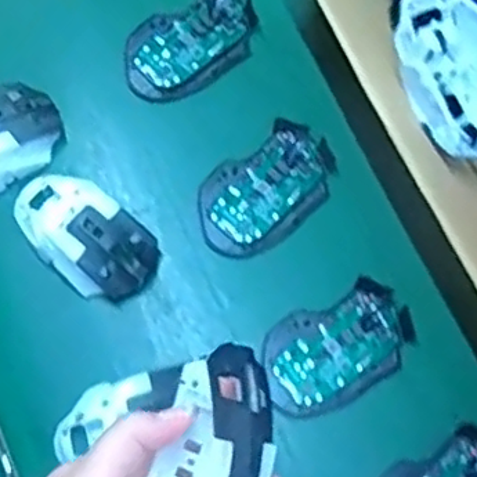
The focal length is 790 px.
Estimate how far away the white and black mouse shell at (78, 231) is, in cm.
58.2
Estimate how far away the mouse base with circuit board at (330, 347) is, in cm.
57.2
